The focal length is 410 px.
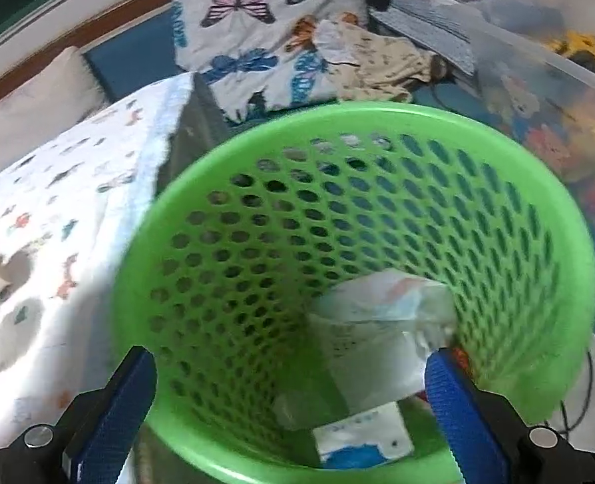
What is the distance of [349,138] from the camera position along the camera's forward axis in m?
0.311

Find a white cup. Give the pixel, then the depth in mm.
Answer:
(18, 324), 264 mm

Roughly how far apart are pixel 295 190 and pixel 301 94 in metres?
0.767

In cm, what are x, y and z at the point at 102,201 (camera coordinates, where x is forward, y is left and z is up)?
(35.2, 18.2, 3.8)

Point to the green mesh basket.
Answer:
(354, 281)

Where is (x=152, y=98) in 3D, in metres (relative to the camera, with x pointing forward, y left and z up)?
(0.529, 0.204, 0.202)

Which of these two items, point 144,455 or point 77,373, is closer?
point 144,455

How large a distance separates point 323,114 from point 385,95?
672 millimetres

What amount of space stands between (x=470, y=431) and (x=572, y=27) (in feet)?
2.943

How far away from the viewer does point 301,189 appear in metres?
0.337

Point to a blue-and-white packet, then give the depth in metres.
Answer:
(364, 444), 0.258 metres

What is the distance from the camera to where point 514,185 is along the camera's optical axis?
0.764 ft

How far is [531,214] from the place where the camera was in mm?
221

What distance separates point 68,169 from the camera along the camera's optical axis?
1.479ft

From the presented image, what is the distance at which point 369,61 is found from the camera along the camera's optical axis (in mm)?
954

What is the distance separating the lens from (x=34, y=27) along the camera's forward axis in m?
1.531

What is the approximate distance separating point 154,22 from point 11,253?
3.443 feet

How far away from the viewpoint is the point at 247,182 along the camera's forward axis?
31.3 cm

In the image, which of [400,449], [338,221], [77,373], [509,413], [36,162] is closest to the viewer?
[509,413]

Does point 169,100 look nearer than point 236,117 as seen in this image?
Yes
